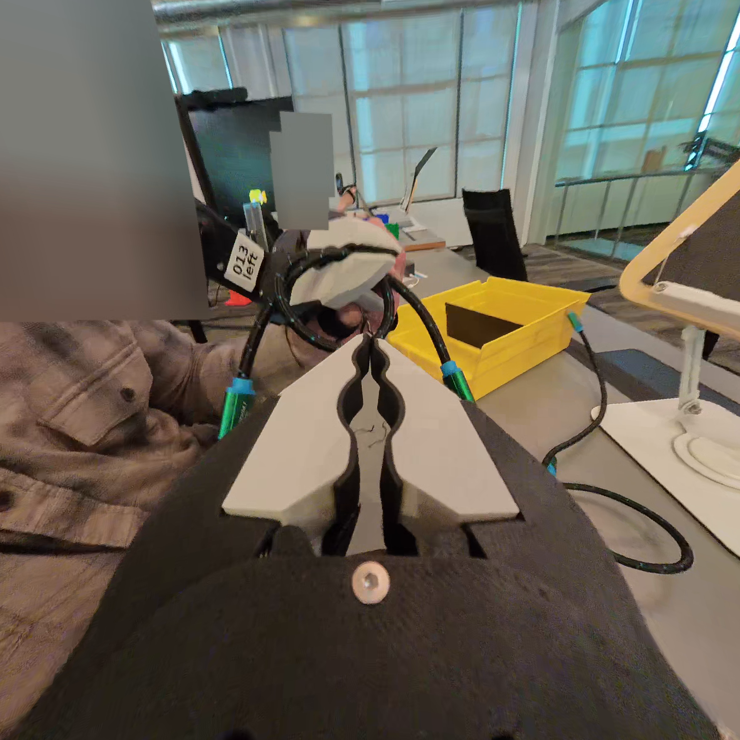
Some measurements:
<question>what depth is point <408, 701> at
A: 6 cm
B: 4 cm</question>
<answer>B: 4 cm</answer>
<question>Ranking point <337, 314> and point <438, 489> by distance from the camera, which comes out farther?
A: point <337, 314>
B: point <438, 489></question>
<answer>A: point <337, 314></answer>
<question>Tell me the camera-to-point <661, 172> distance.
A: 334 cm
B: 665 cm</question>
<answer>A: 334 cm</answer>
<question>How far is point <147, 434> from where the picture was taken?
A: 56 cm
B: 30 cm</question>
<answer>B: 30 cm</answer>
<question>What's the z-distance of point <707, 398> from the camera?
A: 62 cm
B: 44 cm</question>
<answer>B: 44 cm</answer>
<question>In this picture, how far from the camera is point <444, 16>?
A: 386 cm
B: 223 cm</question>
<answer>A: 386 cm</answer>
